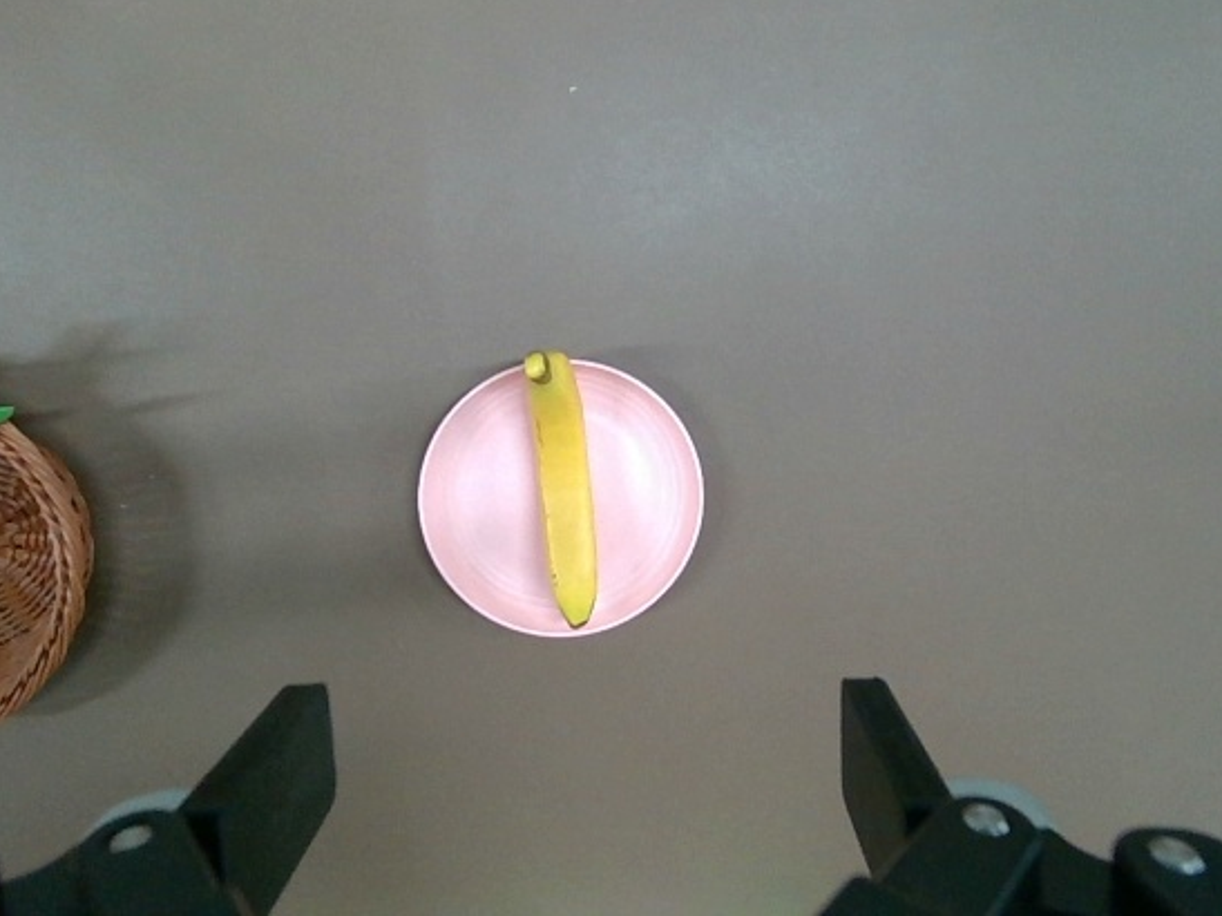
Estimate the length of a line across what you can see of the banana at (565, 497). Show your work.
True size ≈ 19.5 cm
Endpoints: (549, 351), (580, 627)
Size in the image = √((580 - 549)² + (627 - 351)²) = 278 px
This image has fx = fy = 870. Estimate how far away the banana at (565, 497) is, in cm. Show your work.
Depth = focal length · true size / size in the image = 870 · 19.5 / 278 = 61.0 cm
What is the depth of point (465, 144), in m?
0.596
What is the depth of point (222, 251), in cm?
59.1
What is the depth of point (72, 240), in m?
0.582
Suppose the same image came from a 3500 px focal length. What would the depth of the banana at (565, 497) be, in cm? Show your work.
Depth = focal length · true size / size in the image = 3500 · 19.5 / 278 = 245.5 cm
